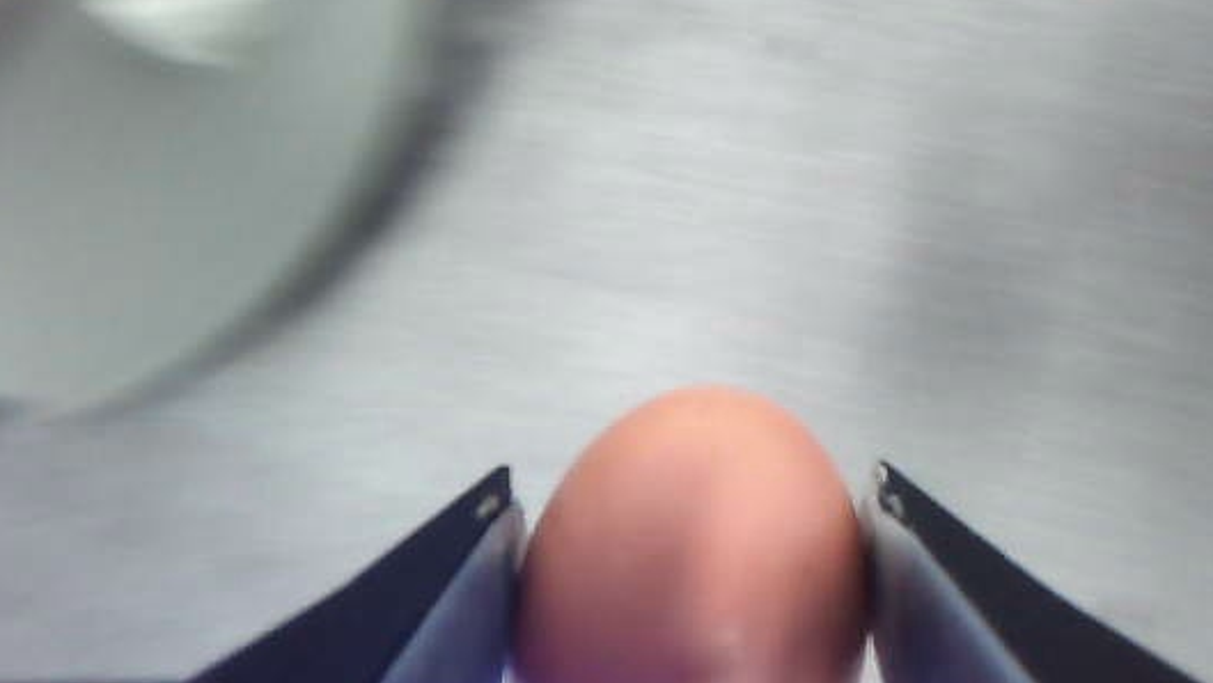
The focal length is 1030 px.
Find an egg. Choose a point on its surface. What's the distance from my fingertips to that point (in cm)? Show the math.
Where the fingertips would meet: at (691, 494), depth ≈ 13.4 cm
Egg: at (691, 608), depth ≈ 10.5 cm
Forward = object depth - fingertip depth = 10.5 - 13.4 = -2.9 cm
Right of the fingertips ≈ 0.0 cm
Down from the fingertips ≈ 0.6 cm
Distance = √(forward² + right² + down²) = √((-2.9)² + 0.0² + 0.6²) = 3.0 cm
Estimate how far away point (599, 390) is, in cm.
28.0
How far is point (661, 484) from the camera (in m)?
0.113
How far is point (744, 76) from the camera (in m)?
0.288
